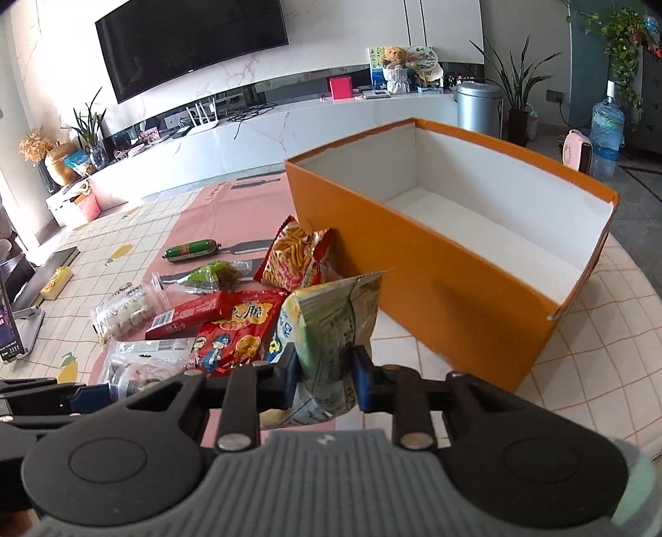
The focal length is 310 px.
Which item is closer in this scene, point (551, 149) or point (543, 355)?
point (543, 355)

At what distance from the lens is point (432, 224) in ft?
1.25

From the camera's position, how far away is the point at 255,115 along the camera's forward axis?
5.194 feet

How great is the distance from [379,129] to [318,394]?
34.6 cm

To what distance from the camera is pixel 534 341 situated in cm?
14.7

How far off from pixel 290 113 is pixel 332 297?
1665 millimetres

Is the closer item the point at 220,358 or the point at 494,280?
the point at 494,280

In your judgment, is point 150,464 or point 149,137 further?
point 149,137

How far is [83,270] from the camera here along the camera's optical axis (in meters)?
0.46

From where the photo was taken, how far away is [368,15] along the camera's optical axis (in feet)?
4.35

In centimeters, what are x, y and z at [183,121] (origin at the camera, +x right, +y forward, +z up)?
(-96.2, 172.4, 97.9)

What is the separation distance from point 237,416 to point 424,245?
0.531 feet

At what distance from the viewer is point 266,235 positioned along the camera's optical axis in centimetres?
42.1

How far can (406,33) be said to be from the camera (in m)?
1.39

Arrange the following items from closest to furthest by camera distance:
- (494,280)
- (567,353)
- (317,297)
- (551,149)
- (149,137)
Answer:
(317,297)
(494,280)
(567,353)
(551,149)
(149,137)

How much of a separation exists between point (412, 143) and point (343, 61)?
1531mm

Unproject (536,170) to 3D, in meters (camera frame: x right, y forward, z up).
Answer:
(0.227, 0.278, 0.110)

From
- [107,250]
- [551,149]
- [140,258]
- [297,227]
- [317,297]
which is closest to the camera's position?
[317,297]

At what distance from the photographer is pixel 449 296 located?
198 millimetres

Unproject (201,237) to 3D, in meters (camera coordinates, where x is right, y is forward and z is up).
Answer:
(-0.199, 0.451, 0.049)

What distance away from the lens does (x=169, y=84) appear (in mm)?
1548

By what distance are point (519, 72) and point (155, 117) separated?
2.41 m

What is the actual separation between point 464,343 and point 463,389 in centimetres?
14.2
